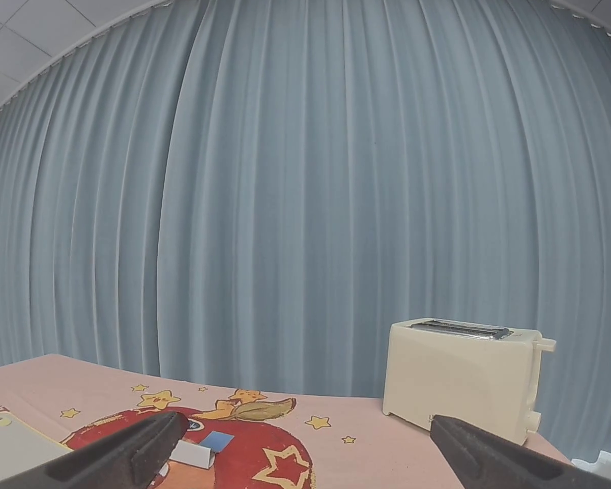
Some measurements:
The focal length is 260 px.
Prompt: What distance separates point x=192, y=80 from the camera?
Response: It's about 116.9 centimetres away.

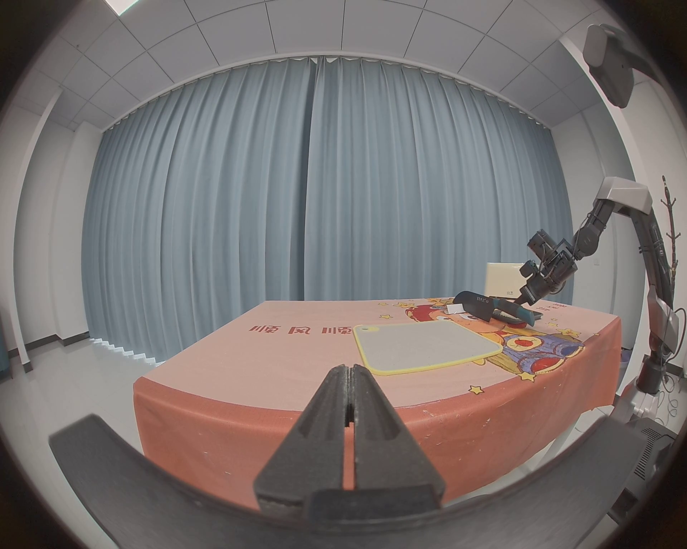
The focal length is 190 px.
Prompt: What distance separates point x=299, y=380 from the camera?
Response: It's about 21.6 centimetres away.

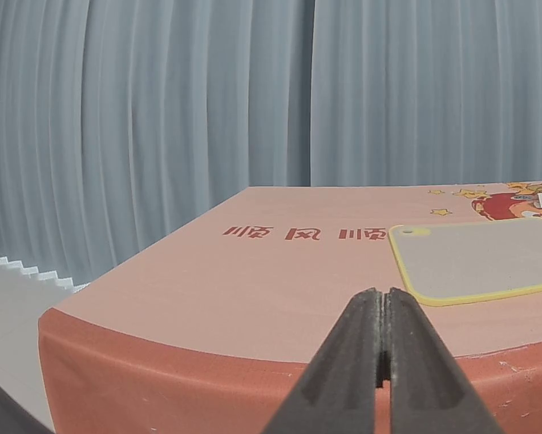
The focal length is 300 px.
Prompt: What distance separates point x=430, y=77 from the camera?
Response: It's about 95.8 centimetres away.

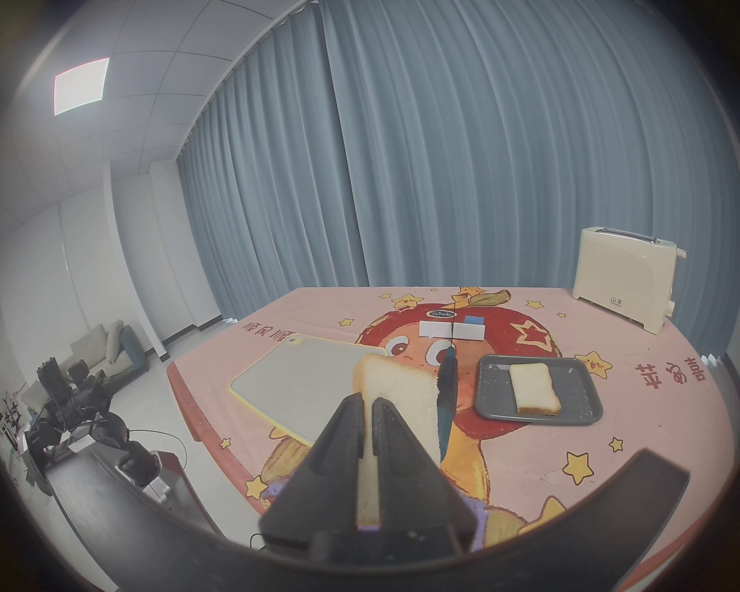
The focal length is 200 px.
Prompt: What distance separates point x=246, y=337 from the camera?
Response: It's about 48.9 centimetres away.

